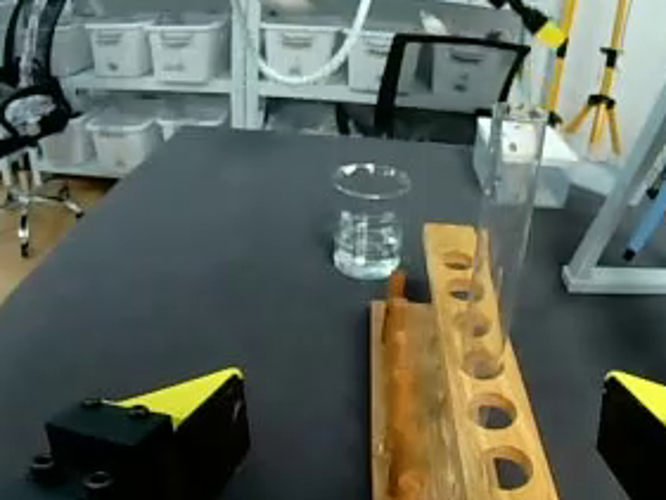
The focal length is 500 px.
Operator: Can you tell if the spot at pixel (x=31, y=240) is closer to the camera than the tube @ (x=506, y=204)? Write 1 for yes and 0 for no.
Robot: 0
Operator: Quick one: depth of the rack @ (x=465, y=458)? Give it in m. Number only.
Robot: 0.179
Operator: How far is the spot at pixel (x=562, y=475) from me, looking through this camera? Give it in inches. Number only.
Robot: 9.9
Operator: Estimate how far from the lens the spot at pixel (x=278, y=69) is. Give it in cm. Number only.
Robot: 181.4
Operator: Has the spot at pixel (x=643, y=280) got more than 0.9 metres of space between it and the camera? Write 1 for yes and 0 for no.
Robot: 0
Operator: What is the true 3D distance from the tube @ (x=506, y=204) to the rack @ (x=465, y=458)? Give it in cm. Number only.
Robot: 10.0
